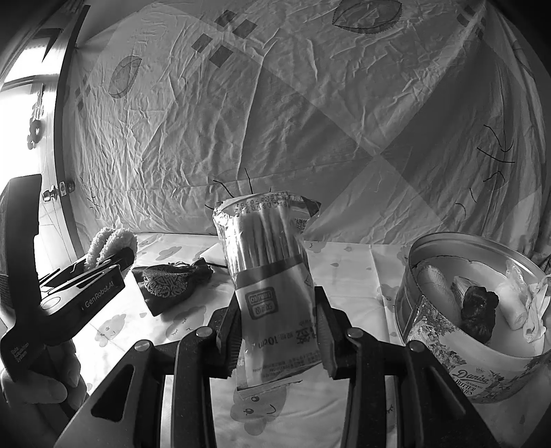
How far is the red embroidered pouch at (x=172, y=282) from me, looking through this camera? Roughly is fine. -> 0.26 m
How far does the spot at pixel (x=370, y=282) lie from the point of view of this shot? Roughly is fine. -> 0.28 m
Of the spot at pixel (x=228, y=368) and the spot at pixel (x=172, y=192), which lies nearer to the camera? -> the spot at pixel (x=228, y=368)
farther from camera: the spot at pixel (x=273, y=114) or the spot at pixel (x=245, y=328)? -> the spot at pixel (x=273, y=114)
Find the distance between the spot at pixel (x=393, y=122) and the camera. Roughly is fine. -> 0.27 m
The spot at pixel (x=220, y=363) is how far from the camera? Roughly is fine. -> 0.06 m
